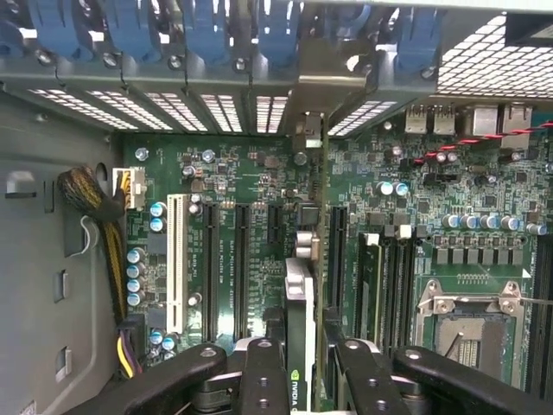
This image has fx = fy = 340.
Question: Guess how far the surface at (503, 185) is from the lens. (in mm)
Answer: Around 227 millimeters.

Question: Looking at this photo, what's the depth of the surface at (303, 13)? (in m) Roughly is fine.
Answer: It's about 0.10 meters away.

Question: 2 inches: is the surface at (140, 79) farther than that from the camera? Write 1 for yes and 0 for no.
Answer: 1

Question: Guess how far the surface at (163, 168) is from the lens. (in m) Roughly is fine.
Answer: The camera is 0.22 meters from the surface at (163, 168).

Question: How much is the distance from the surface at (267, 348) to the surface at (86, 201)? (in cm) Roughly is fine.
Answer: approx 10 centimeters

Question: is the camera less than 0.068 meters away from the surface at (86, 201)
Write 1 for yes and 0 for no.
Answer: 0

